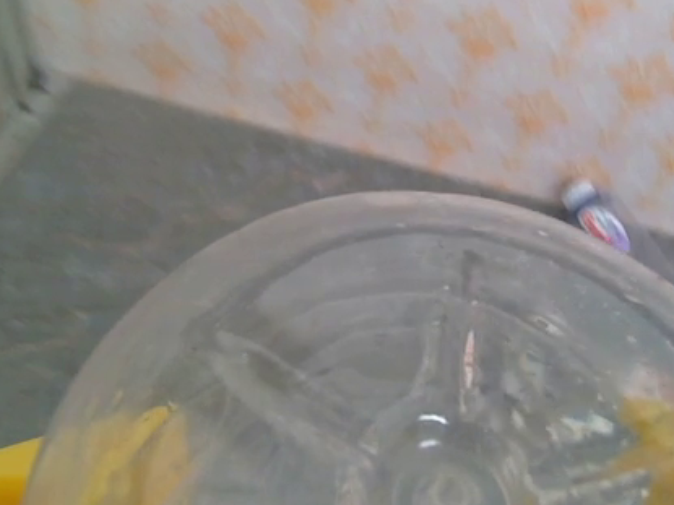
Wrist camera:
Along the viewing direction, how far away is the spot at (185, 198) (cm)? Digits only.
57.7
Need the closer of the spot at (231, 64) and the spot at (632, 15) to the camera.
spot at (632, 15)
At what distance from the camera does the spot at (103, 43) appear (cm)? Digits only.
61.8
distance the spot at (286, 64) and the spot at (185, 198)
[cm] Digits only.
15.4
